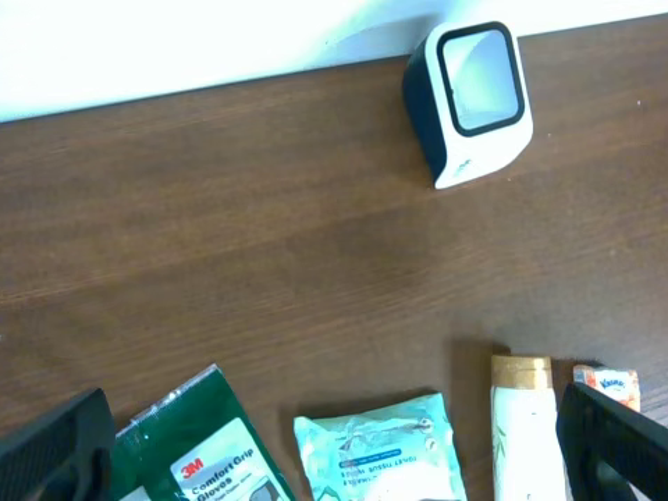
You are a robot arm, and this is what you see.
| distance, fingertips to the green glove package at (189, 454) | 28.8 centimetres |
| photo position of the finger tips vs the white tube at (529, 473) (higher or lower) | higher |
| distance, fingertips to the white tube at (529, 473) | 33.4 centimetres |
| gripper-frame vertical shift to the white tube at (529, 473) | 24.3 centimetres down |
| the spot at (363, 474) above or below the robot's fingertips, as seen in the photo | below |
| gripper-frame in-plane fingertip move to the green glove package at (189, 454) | 11.0 centimetres to the left; 21.0 centimetres down |
